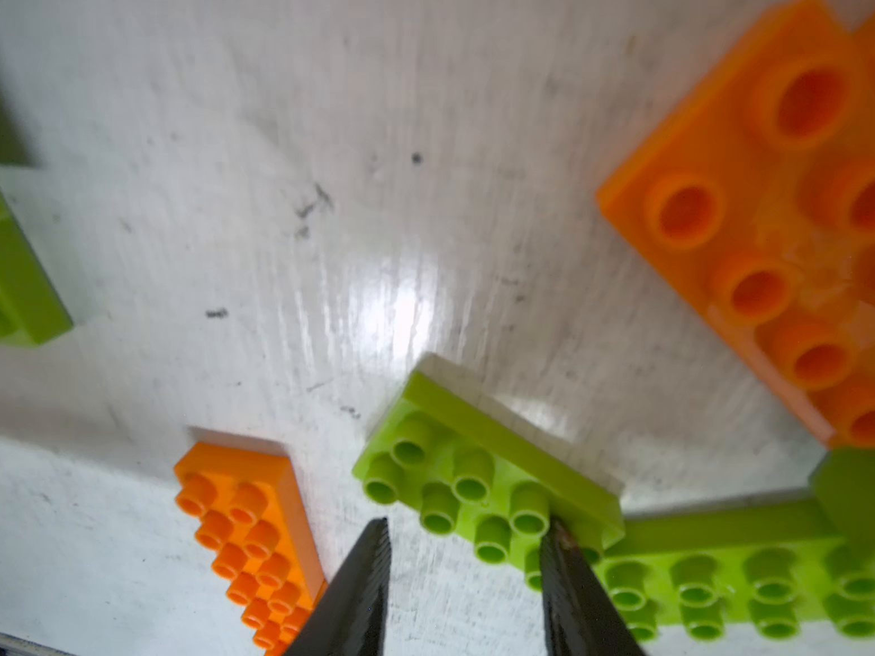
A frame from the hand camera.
the green brick @ column 476, row 495 distance from fingertips = 1.6 centimetres
gripper line to the stacked orange block @ column 828, row 234, vertical (wrist cam) = 7.5 centimetres up
estimated depth of the stacked orange block @ column 828, row 234 = 5.6 centimetres
end effector lateral offset to the stacked orange block @ column 828, row 234 = 5.4 centimetres right
